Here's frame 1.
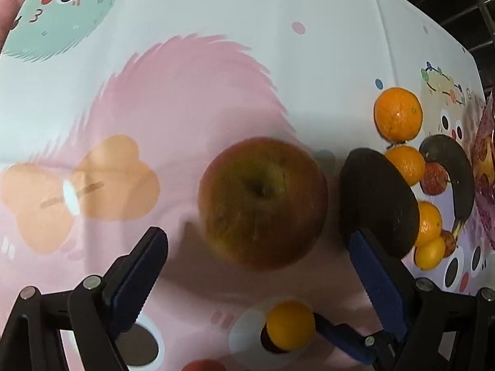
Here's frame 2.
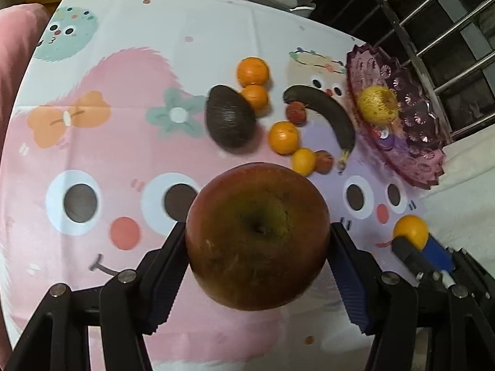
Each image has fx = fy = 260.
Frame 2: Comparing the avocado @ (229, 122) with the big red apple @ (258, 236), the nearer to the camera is the big red apple.
